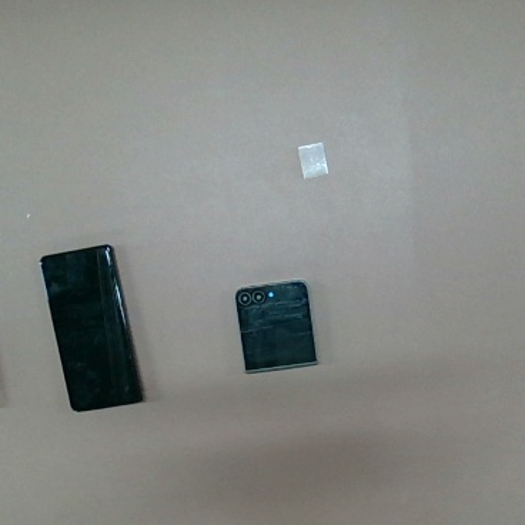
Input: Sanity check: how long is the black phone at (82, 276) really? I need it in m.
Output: 0.157 m.
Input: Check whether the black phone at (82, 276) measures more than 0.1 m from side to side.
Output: No.
